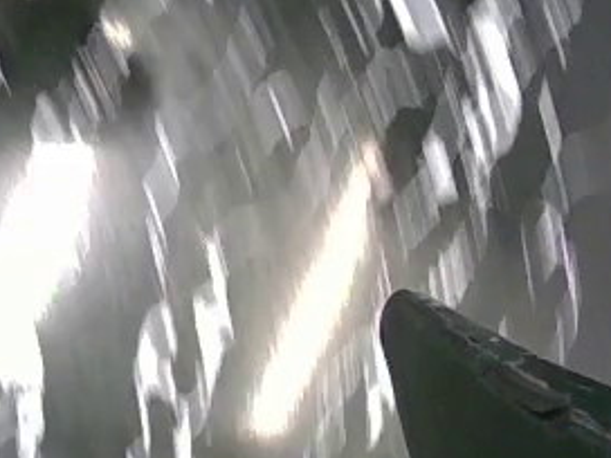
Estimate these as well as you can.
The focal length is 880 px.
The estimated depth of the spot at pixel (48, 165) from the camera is 23.1 cm.
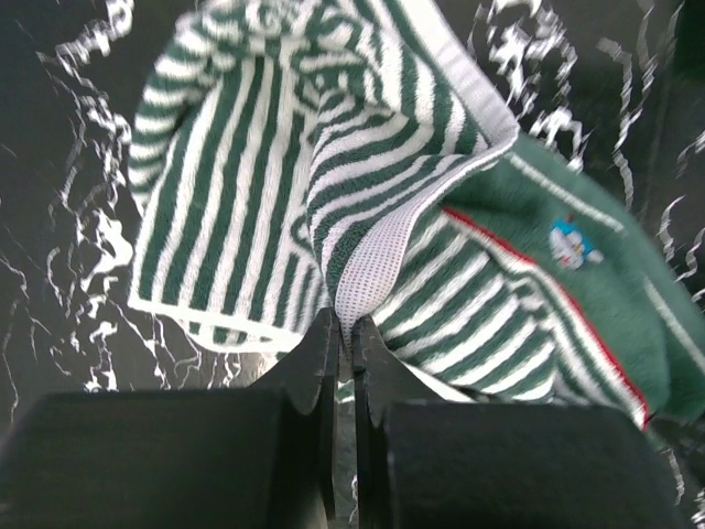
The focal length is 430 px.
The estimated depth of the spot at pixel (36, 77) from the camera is 27.9 cm.
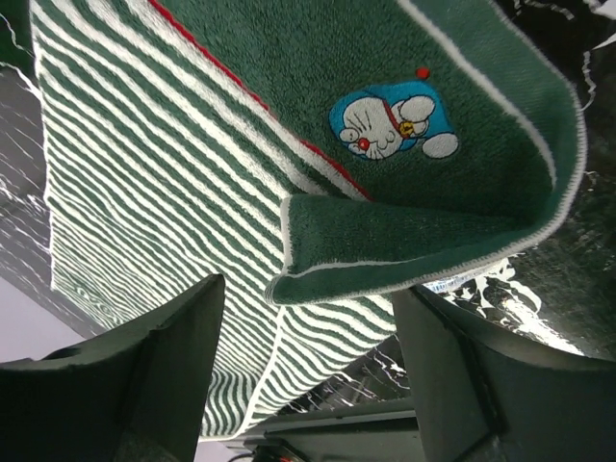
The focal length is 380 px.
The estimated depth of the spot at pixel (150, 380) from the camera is 8.1 cm.
